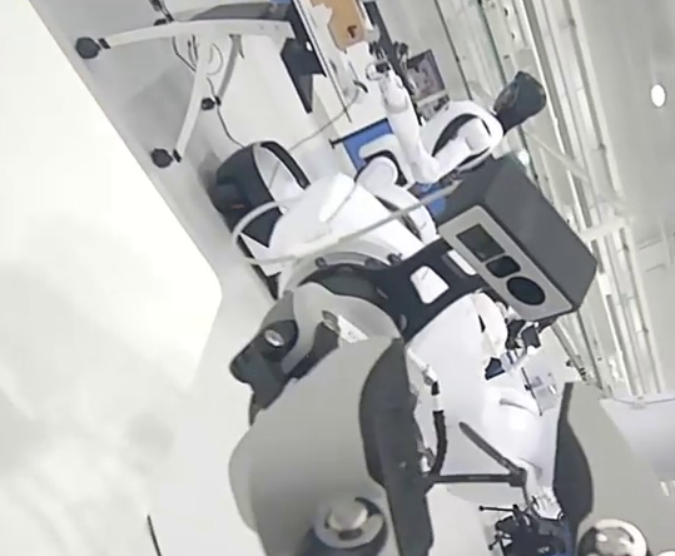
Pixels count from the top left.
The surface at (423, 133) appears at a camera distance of 276.5 cm.
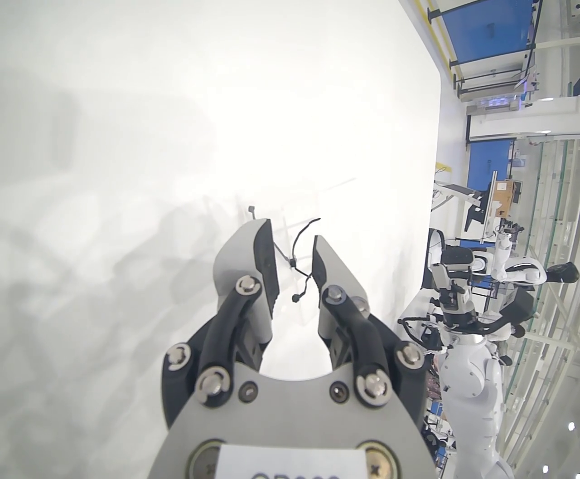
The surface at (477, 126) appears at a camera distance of 483.5 cm.
